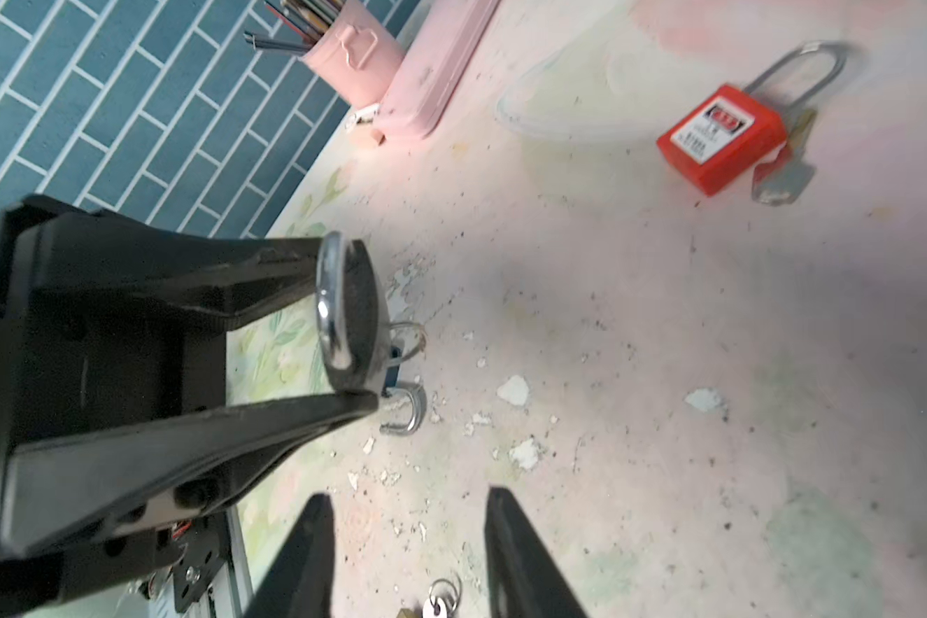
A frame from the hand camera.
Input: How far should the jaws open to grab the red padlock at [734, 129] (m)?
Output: 0.033 metres
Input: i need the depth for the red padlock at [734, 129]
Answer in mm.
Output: 245 millimetres
